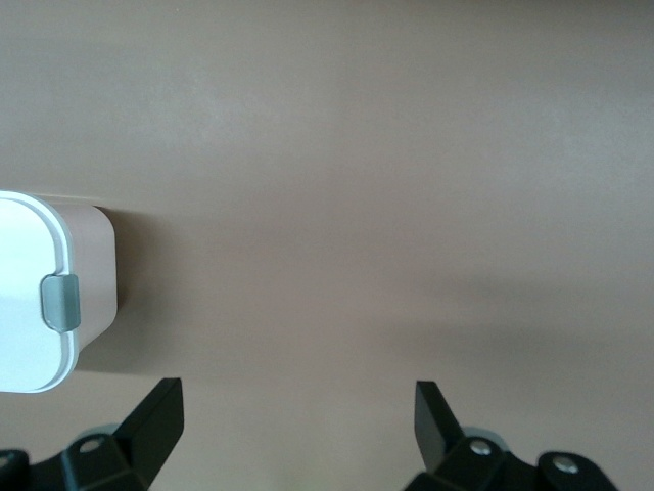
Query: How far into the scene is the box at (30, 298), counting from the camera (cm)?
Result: 43.7
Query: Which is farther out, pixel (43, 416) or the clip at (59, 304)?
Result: pixel (43, 416)
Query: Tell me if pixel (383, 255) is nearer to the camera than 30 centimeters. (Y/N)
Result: N
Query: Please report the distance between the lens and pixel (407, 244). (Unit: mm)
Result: 559
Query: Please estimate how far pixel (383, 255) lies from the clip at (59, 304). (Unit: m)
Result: 0.400
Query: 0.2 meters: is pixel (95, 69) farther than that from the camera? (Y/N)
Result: Y
